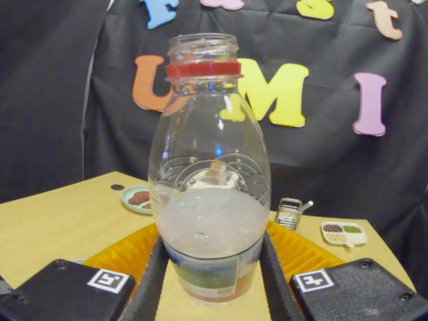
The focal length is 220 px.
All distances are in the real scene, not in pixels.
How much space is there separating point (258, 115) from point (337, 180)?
1.486ft

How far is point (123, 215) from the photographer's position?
642 mm

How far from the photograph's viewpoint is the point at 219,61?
0.266ft

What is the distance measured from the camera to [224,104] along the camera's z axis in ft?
0.29

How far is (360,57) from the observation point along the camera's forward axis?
717mm

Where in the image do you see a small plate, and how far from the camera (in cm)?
(135,198), 74.0 cm

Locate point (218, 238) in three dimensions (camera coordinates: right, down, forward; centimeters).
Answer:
(0.2, 4.1, 9.6)

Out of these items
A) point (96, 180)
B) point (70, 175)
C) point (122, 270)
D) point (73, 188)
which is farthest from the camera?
point (70, 175)

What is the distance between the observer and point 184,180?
0.09 meters

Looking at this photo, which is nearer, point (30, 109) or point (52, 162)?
point (30, 109)

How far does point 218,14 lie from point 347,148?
37.39 inches

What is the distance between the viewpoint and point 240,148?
8.9 centimetres

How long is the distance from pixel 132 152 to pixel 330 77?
99.5 centimetres

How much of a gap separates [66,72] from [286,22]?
1.19 meters

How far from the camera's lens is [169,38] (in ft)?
3.13

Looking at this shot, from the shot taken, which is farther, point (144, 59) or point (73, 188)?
point (144, 59)

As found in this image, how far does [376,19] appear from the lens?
2.116 feet

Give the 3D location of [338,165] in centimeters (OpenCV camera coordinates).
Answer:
(49.9, 3.5, 79.0)

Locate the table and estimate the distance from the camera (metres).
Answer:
(45, 224), 0.494 metres

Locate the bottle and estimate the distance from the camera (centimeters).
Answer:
[209,169], 8.8 centimeters

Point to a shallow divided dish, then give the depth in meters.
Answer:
(344,233), 0.577 meters
